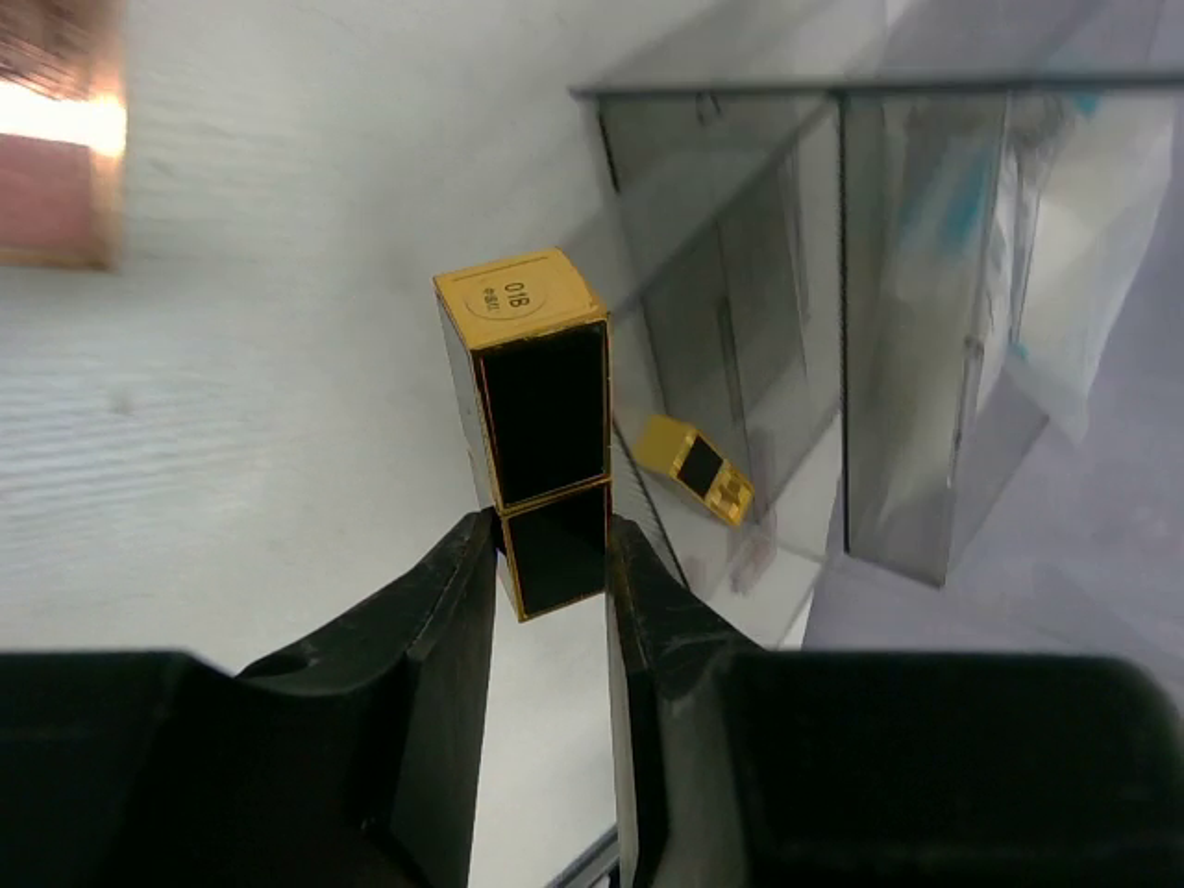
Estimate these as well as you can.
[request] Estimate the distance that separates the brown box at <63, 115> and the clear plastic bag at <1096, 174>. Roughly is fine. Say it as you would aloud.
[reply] thirty-seven centimetres
